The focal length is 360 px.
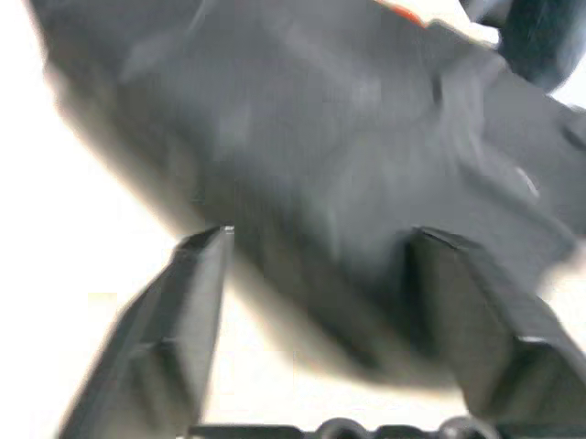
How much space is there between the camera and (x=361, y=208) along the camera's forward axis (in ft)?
0.376

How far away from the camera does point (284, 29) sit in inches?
6.42

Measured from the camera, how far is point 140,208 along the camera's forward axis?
0.155 metres

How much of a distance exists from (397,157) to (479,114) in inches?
2.12

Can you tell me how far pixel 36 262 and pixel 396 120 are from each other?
6.00 inches

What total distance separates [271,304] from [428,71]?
12.5cm

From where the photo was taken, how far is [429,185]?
4.89 inches

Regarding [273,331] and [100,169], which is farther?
[100,169]

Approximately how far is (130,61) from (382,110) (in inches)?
3.81

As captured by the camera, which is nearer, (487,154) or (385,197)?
(385,197)

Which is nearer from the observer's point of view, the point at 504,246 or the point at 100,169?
the point at 504,246

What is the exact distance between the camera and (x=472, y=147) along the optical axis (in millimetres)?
139

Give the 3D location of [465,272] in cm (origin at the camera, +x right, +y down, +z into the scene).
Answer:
(3.6, 1.1, 7.6)

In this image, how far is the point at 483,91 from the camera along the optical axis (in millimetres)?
164

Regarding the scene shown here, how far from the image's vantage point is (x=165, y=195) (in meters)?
0.143

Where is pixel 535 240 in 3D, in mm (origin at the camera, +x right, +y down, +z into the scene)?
(79, 7, 116)

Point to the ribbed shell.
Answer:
(349, 137)

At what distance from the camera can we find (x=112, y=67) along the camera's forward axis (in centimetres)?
13.5
